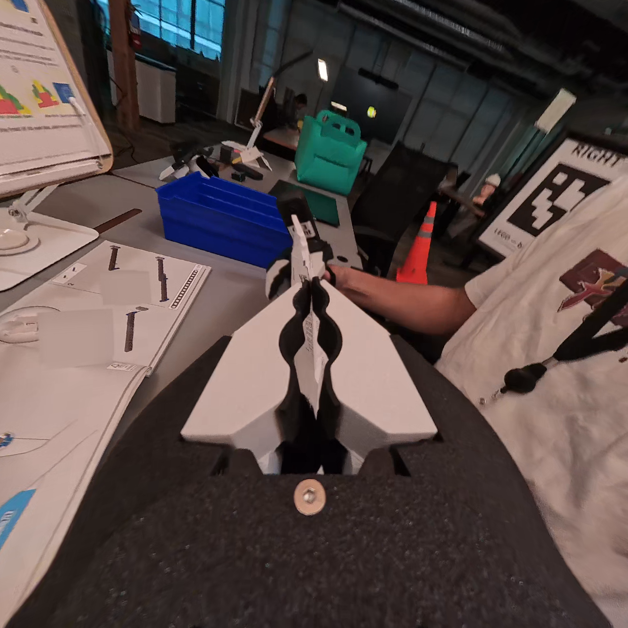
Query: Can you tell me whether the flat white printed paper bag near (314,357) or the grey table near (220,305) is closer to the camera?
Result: flat white printed paper bag
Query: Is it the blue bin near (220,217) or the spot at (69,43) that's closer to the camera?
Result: blue bin near (220,217)
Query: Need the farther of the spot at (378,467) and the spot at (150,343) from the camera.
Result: spot at (150,343)
